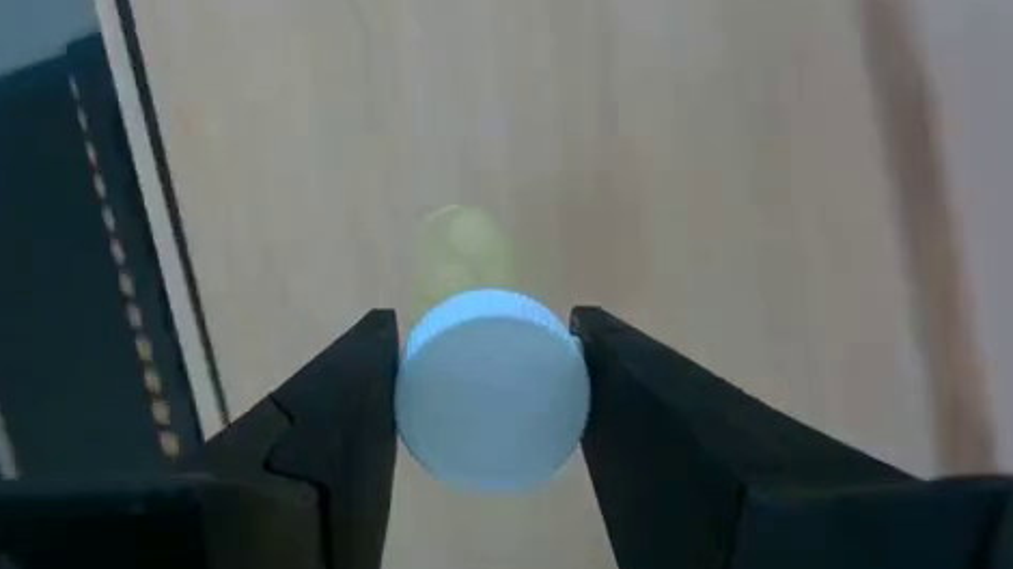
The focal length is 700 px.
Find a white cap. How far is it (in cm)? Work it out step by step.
Position in the image: (490, 376)
Endpoints: (491, 289), (491, 490)
Span in pixels = 490 - 289 = 201 px
Actual span ≈ 2.6 cm
Distance = focal length · actual span / span in pixels = 700 · 2.6 / 201 = 9.1 cm
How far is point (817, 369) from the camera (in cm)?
16.5
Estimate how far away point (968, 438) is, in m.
0.158
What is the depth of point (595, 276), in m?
0.180
